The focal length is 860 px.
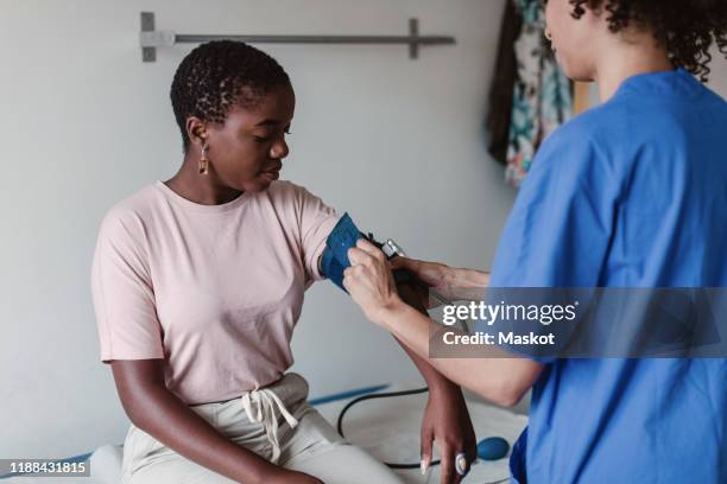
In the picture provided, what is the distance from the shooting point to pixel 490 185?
111 inches

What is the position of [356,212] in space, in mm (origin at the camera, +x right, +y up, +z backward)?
(-19, 86, -2525)

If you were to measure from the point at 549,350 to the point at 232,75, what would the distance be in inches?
27.9

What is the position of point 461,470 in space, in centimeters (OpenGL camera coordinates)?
(15, -35, -133)

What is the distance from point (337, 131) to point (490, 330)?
1520 mm

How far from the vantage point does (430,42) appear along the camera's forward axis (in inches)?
102

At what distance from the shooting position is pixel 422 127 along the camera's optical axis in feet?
8.63

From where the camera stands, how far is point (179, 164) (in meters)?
2.17

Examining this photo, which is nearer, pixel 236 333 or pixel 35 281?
pixel 236 333

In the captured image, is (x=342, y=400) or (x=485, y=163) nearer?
(x=342, y=400)

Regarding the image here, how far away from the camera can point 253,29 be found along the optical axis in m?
2.25

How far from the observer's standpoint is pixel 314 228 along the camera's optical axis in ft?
5.09

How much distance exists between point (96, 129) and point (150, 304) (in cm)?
80

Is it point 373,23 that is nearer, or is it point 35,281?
point 35,281

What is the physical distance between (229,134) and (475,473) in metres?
0.87

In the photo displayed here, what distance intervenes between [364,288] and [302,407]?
1.83 feet

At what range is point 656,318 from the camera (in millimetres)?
981

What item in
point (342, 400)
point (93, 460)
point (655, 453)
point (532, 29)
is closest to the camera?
point (655, 453)

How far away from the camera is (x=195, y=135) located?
56.0 inches

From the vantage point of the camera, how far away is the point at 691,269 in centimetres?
95

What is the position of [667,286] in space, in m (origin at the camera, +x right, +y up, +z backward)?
(0.34, -0.05, -0.96)

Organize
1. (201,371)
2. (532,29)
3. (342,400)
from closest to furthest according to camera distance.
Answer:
(201,371), (342,400), (532,29)

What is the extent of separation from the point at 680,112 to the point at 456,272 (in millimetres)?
598
